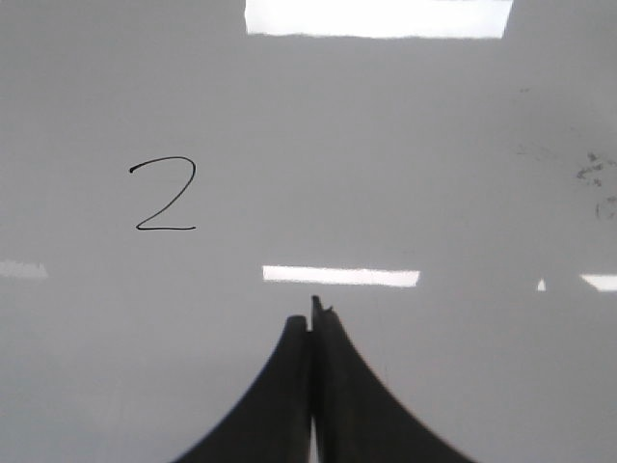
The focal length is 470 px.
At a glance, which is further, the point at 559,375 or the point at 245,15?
the point at 245,15

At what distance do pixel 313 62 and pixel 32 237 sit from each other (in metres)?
0.27

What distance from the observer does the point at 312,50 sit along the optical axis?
0.41m

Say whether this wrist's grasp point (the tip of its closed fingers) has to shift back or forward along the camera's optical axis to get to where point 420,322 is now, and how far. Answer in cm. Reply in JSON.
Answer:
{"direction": "forward", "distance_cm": 25.4}

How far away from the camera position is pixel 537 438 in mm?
354

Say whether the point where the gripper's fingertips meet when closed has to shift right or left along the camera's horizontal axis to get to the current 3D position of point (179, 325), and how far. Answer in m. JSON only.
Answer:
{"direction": "left", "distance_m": 0.101}

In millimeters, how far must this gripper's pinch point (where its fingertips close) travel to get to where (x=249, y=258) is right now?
268

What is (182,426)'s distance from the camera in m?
0.36

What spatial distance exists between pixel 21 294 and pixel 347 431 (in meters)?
0.38

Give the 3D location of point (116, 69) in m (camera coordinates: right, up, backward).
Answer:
(-0.163, 0.130, -0.413)

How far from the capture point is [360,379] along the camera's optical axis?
0.08 metres

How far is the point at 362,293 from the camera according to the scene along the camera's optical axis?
1.231 ft

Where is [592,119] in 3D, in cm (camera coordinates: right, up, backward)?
(24.1, 8.5, -40.3)

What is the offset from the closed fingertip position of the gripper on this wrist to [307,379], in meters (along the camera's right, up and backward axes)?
(-0.003, 0.003, 0.031)

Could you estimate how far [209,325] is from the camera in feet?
1.22

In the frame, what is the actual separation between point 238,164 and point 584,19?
12.91 inches

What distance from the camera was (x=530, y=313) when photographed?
0.37m

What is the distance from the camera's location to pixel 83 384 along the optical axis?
36.3cm

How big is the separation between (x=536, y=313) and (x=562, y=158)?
130 millimetres

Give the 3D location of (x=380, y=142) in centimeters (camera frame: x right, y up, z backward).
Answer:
(6.3, 6.6, -40.0)

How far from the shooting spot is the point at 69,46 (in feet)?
1.37

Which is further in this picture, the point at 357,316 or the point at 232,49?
the point at 232,49

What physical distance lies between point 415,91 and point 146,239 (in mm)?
257

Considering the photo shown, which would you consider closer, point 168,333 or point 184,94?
point 168,333

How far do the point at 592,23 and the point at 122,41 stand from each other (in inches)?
16.16
